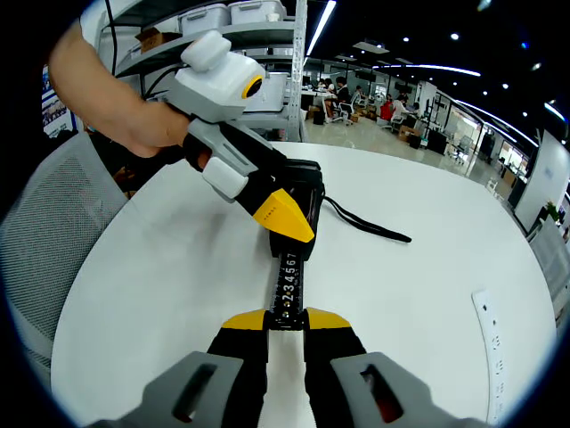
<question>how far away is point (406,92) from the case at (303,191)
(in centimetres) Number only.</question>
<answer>643.2</answer>
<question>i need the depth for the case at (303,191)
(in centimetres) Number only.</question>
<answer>18.0</answer>
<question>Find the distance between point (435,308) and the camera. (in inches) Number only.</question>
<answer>5.7</answer>
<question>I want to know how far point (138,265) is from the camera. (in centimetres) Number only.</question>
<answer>16.9</answer>
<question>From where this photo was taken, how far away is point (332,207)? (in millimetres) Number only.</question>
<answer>268</answer>
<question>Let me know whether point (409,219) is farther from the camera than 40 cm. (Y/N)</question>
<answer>N</answer>
